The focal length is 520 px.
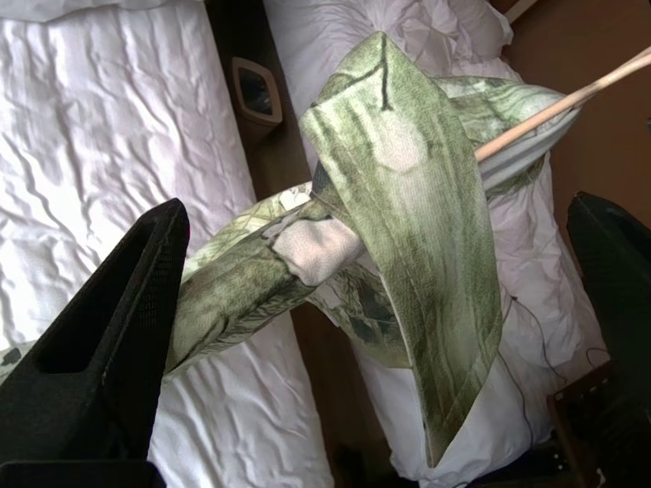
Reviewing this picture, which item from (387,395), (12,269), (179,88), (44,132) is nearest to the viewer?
(12,269)

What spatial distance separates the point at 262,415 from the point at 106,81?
23.26 inches

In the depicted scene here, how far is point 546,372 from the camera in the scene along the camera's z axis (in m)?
1.492

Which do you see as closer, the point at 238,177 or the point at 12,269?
the point at 12,269

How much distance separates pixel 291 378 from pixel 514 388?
74.8cm

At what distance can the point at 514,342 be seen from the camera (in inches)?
55.72

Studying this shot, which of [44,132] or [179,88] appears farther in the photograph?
[179,88]

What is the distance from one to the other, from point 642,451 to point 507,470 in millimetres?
344

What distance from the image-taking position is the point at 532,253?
1528 mm

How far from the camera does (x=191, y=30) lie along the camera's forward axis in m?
1.034

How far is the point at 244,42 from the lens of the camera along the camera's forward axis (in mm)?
1748

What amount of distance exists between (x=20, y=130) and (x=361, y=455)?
134.1cm

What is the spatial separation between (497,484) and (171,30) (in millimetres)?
1408

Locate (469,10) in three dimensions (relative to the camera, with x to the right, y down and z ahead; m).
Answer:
(0.517, -0.840, 1.814)

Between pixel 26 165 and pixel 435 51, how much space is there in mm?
1174

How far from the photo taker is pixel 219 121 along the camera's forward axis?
0.983 meters

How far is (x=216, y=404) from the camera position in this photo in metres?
0.731

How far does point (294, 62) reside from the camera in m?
1.558

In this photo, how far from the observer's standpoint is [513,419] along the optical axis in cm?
130.2

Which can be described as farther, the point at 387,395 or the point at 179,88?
the point at 387,395

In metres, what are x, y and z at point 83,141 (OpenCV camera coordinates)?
(-0.363, -0.154, 0.765)

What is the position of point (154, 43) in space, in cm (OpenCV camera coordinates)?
(-31.6, -37.2, 94.2)

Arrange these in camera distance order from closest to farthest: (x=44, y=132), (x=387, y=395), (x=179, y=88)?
(x=44, y=132)
(x=179, y=88)
(x=387, y=395)
